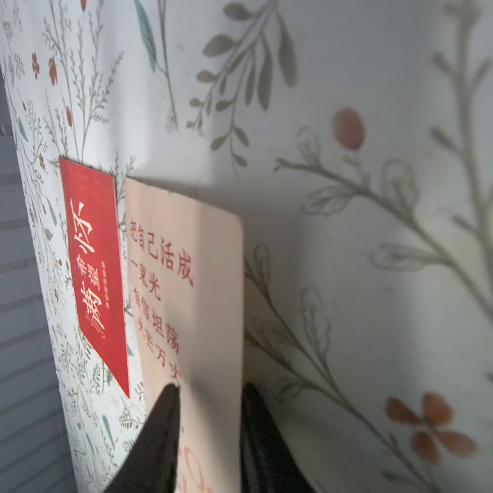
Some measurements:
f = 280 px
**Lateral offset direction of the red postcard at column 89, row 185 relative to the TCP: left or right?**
Left.

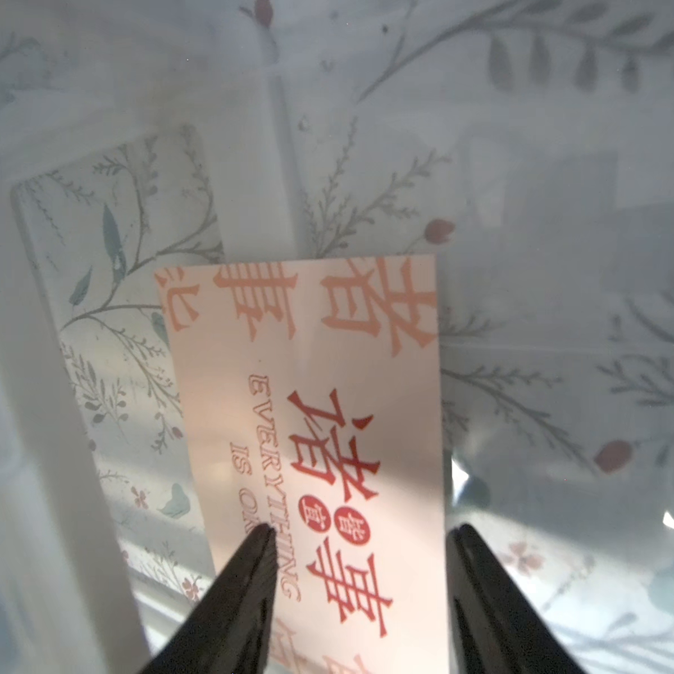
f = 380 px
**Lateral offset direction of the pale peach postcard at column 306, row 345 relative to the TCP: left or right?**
Left.

